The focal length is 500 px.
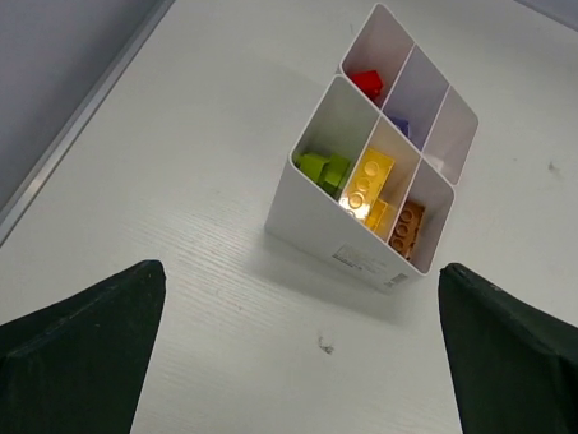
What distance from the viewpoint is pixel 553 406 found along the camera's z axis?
0.074m

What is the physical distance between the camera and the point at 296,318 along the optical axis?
44.3 cm

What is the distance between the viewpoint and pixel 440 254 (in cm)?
49.7

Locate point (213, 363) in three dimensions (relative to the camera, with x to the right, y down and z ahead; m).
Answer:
(-0.062, 0.121, 0.416)

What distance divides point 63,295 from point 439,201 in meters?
0.335

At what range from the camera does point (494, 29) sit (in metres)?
0.648

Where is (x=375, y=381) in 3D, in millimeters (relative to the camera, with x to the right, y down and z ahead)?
(76, 144, 434)

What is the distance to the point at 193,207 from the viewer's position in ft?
1.528

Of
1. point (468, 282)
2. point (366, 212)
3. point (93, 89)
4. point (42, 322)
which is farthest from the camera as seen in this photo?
point (93, 89)

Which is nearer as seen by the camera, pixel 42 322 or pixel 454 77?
pixel 42 322

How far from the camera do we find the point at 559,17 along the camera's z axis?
0.713 meters

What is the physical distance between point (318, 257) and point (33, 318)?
14.71 inches

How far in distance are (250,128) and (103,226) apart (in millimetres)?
171

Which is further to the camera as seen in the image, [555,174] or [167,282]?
[555,174]

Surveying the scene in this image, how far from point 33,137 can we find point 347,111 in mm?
289

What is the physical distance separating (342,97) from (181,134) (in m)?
0.173

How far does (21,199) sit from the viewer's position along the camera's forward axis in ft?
1.450

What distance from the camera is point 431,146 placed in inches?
21.16

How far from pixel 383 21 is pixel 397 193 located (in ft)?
0.516

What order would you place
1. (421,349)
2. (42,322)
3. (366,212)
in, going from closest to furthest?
(42,322) < (366,212) < (421,349)

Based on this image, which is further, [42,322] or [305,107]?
[305,107]

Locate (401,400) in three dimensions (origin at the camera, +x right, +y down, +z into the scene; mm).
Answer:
(99, 160, 432)

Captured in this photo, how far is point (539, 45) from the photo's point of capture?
65.5 centimetres
